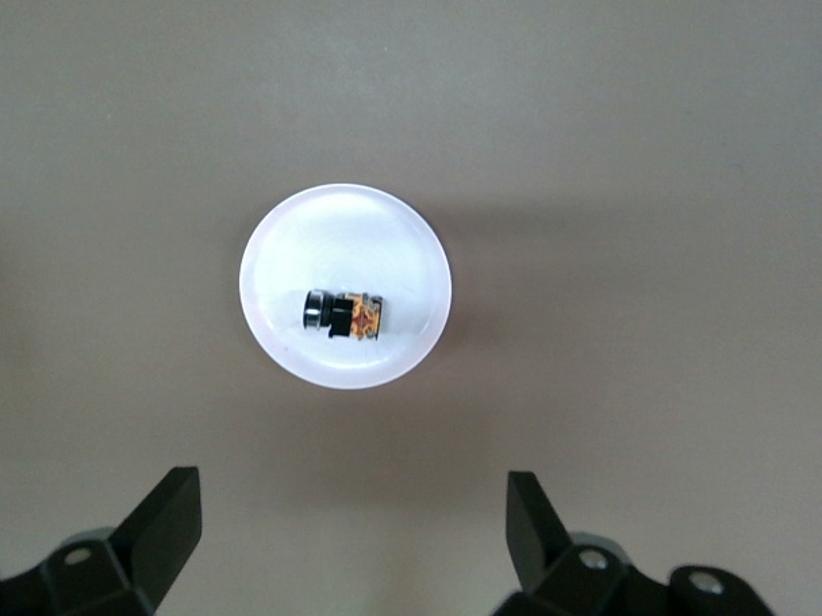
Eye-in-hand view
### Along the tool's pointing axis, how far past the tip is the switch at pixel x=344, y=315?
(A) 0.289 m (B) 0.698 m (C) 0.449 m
(A)

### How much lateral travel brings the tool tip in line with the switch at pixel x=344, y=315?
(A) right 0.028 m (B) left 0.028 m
(B)

